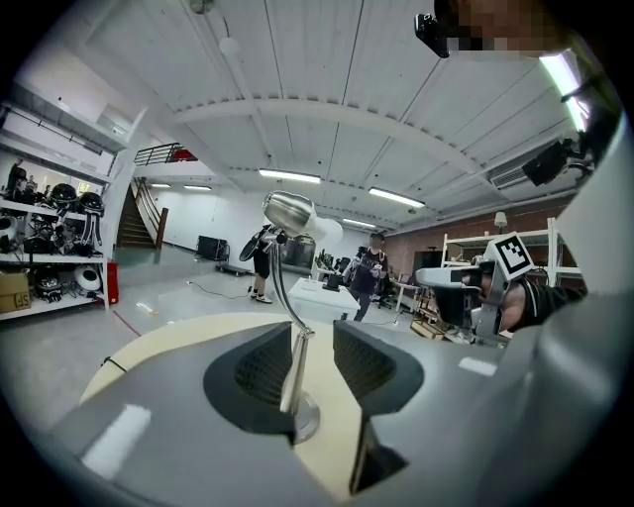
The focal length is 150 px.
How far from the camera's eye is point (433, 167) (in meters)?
1.94

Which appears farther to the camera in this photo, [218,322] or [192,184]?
[192,184]

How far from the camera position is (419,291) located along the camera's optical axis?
3.53 meters

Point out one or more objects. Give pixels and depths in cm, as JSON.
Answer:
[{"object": "stem", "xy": [298, 366], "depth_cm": 21.4}]

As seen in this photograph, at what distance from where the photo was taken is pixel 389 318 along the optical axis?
120.20 inches

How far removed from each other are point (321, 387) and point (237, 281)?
388.0cm

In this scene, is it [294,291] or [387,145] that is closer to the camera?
[294,291]

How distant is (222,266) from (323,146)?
4.17 meters

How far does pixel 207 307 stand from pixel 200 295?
472mm

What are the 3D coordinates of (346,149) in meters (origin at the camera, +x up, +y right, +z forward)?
(1.702, 0.567, 2.204)

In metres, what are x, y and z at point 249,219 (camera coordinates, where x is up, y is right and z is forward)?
(0.957, -1.980, 4.412)

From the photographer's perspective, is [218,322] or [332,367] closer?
[332,367]

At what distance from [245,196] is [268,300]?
336.4cm

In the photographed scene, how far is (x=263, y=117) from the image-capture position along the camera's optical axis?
1.71 m

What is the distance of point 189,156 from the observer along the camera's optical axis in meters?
3.41

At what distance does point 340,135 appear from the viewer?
6.264 feet

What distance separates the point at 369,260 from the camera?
1978mm

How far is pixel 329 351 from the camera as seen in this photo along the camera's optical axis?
1.813 feet
